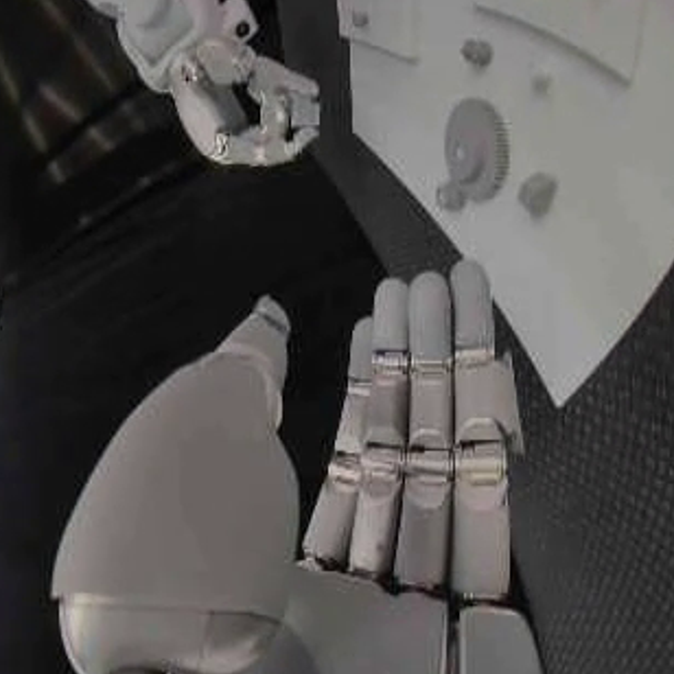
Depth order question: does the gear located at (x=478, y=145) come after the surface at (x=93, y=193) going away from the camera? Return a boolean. false
